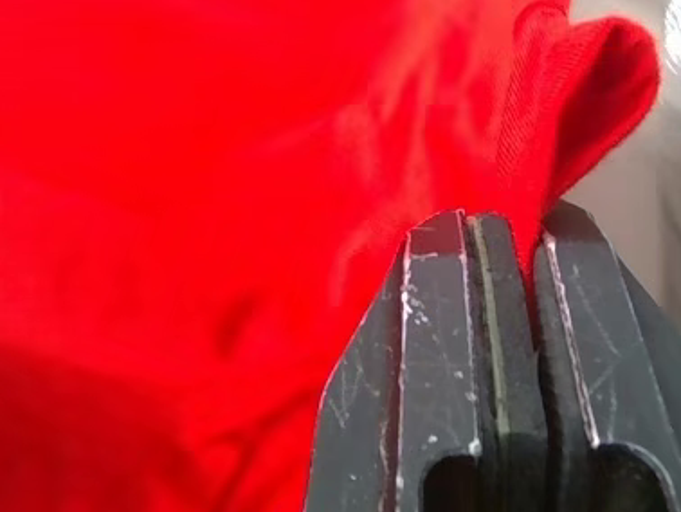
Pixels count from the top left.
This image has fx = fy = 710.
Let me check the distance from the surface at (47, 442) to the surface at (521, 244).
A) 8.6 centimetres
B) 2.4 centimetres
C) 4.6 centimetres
A)
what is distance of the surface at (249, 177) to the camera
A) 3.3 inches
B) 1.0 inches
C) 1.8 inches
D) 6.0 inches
D)
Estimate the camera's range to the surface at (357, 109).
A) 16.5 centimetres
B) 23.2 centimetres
A)
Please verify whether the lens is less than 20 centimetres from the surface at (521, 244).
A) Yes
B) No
A)
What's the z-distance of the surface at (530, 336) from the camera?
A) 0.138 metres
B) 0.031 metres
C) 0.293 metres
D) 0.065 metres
D)
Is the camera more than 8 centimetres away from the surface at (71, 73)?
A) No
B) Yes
B)
